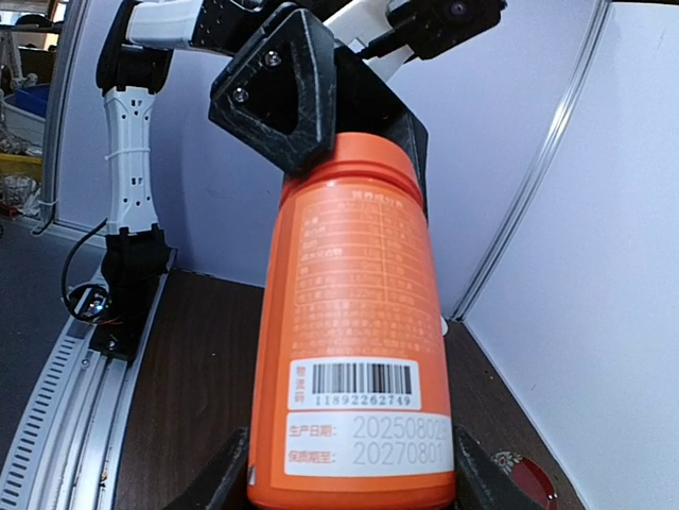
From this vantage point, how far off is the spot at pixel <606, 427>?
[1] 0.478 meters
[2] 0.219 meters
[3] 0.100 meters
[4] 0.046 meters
1
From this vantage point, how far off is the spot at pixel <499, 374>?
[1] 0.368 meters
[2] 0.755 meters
2
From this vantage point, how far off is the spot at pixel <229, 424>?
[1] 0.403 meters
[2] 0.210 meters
1
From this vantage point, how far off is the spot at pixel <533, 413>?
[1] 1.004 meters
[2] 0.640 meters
2
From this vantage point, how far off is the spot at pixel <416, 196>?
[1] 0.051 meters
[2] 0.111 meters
2
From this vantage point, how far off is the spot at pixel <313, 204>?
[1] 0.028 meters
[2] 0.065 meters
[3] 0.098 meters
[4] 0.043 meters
3
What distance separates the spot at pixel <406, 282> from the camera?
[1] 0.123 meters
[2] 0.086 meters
2
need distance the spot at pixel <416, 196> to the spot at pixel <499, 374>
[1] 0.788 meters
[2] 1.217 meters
1
